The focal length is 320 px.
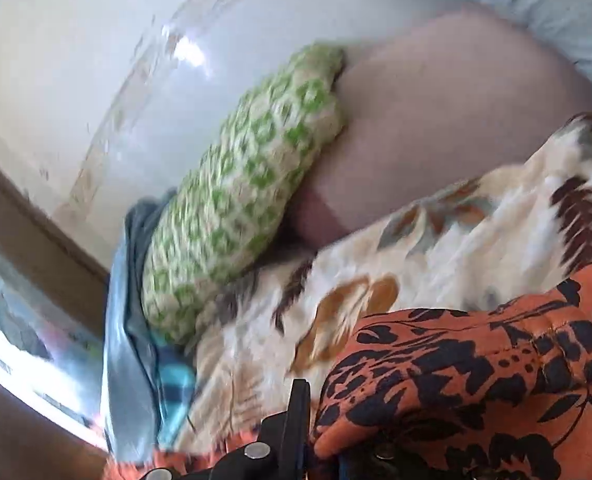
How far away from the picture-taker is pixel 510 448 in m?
0.063

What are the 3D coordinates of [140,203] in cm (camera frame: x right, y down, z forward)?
(-37.4, -10.2, 70.9)

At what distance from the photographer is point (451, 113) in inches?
15.07

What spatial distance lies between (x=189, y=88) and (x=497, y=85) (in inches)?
27.41

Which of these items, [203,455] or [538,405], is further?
[203,455]

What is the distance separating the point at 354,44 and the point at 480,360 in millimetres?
728

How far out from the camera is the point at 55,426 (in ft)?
2.197

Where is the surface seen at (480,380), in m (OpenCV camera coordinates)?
(0.044, 0.032, 0.062)

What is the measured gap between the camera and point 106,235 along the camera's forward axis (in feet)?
3.698

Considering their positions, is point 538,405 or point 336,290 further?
point 336,290

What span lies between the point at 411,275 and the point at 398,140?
0.206 m

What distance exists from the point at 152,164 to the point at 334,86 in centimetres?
64.0

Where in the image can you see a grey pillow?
(547, 3)

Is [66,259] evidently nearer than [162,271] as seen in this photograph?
No

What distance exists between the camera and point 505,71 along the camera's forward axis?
0.326 m

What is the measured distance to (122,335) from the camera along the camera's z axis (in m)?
0.526

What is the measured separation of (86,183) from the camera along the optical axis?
3.225 feet

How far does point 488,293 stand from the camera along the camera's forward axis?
24.6 centimetres
